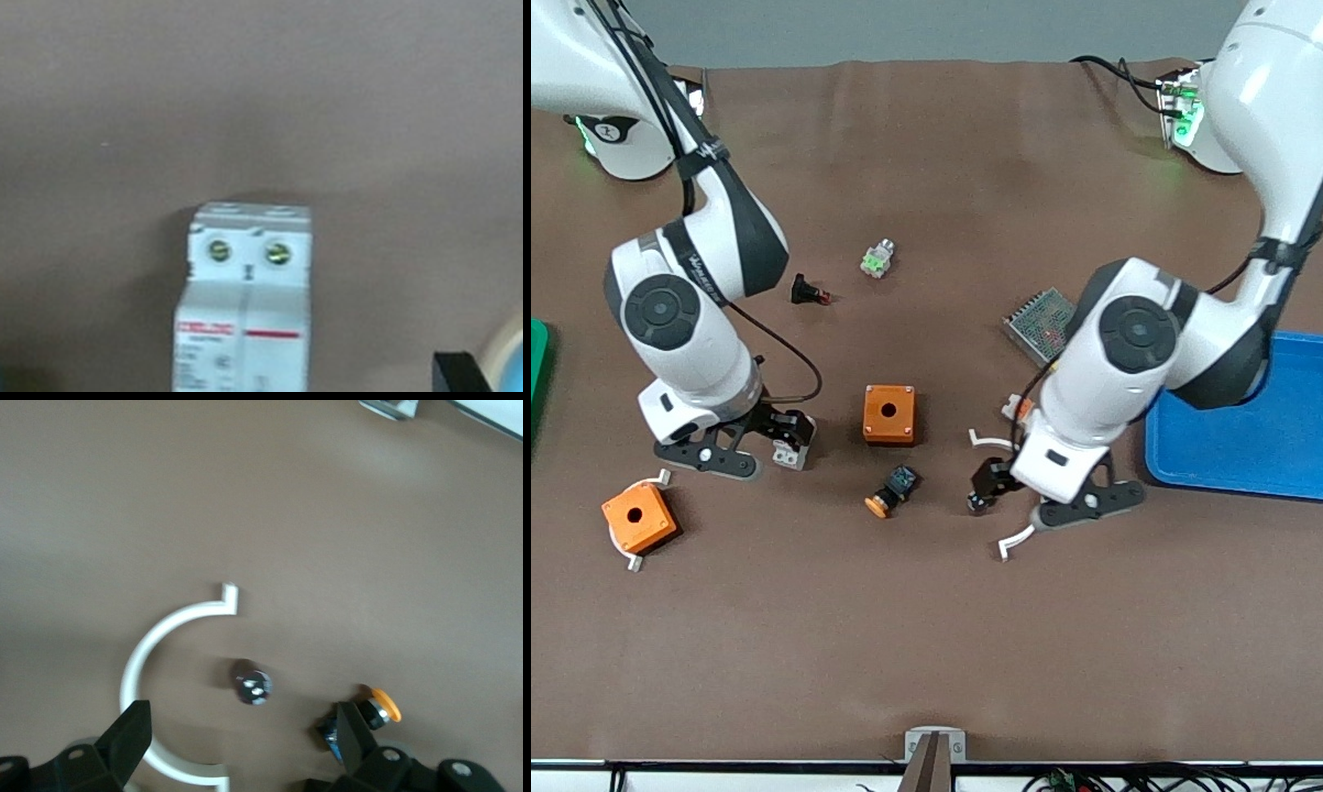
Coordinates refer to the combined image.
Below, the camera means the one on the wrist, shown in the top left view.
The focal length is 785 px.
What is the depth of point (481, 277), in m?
0.272
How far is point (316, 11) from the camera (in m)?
0.267
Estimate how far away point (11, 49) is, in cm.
27.4
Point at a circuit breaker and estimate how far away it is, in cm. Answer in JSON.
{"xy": [243, 338], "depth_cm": 21.2}
